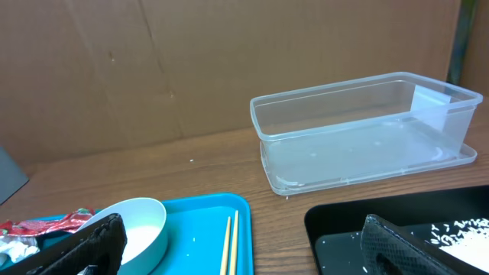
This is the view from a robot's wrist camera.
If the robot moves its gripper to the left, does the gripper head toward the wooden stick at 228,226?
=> Yep
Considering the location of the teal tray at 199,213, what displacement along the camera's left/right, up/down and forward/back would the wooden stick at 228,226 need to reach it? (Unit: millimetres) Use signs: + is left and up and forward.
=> +45, +5, +39
